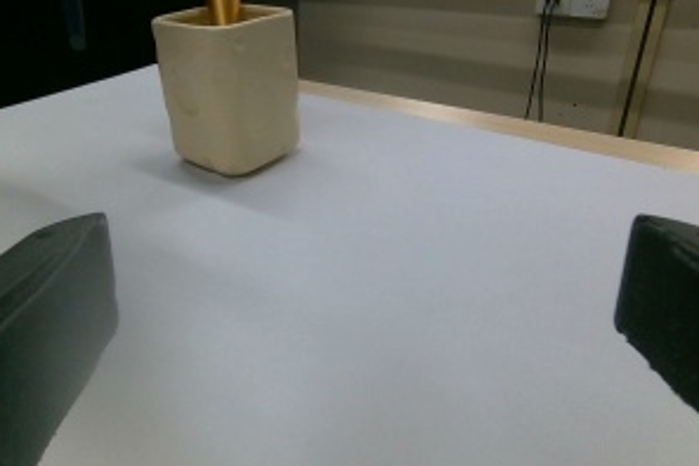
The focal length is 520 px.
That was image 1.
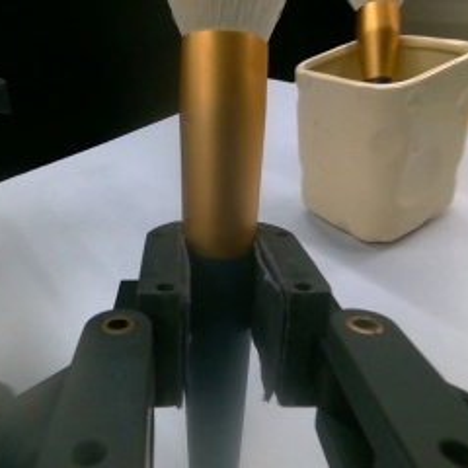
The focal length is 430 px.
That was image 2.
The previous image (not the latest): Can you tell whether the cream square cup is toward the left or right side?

Left.

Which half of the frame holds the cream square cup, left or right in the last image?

Right.

